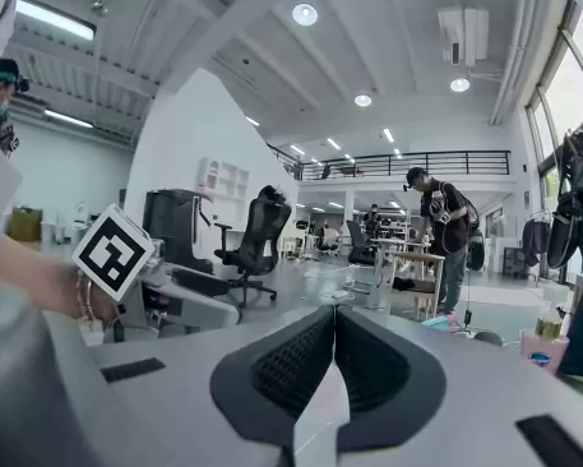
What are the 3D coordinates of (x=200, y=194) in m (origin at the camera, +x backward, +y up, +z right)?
(-2.408, 0.470, -1.167)

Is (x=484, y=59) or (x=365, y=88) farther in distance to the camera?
(x=365, y=88)

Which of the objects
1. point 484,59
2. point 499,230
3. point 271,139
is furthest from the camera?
point 271,139

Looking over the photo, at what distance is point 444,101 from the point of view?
4194 millimetres

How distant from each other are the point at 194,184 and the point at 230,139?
1238mm

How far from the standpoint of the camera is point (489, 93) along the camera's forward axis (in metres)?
2.94

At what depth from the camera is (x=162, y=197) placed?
218.5cm

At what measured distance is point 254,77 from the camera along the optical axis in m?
5.81

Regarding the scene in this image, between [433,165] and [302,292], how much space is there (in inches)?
222.69

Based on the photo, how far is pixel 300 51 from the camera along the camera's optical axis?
179.82 inches

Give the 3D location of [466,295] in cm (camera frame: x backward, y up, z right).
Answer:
(-210.9, -103.4, 254.2)

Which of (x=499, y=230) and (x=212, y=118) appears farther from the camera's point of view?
(x=499, y=230)

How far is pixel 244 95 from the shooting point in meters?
6.71

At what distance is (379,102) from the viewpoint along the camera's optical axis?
5.68m

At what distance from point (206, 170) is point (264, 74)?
493.7 cm

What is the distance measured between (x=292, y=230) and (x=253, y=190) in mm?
1541

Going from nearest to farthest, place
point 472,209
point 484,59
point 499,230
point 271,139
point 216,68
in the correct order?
point 472,209 → point 484,59 → point 499,230 → point 216,68 → point 271,139

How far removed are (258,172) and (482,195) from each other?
674.5 cm

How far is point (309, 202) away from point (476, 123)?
22.539ft

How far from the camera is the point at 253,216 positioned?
68.22 inches

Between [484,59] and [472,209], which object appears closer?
[472,209]

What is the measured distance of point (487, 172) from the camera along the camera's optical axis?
144.38 inches

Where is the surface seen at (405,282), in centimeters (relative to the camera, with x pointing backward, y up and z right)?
(-128.0, -39.6, 83.8)
